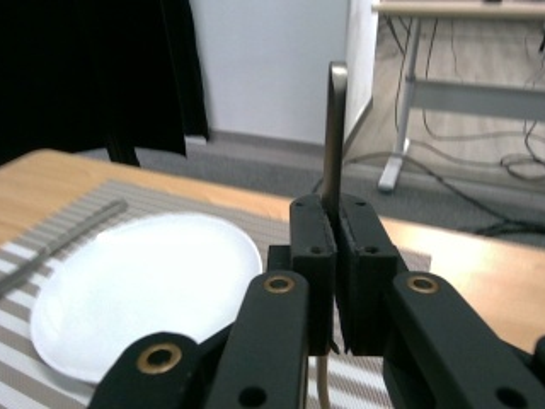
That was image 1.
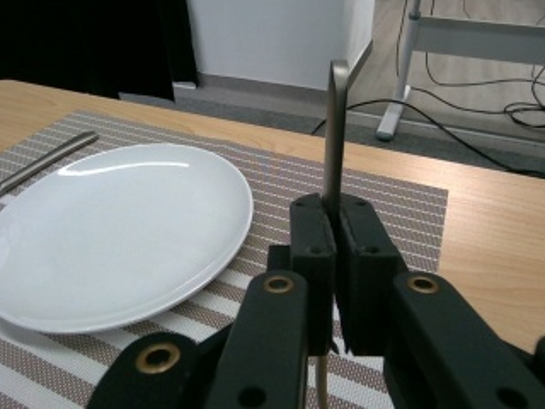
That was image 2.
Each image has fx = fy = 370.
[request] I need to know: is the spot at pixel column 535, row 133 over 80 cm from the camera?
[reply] yep
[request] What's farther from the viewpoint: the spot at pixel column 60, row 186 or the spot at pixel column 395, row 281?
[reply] spot at pixel column 60, row 186
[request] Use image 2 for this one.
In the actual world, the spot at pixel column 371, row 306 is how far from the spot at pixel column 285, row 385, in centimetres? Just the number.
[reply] 3.4
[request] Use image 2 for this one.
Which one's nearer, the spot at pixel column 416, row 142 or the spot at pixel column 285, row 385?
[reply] spot at pixel column 285, row 385
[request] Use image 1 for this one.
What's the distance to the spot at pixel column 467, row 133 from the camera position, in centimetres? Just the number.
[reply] 207.9
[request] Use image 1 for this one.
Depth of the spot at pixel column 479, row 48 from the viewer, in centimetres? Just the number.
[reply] 359.9
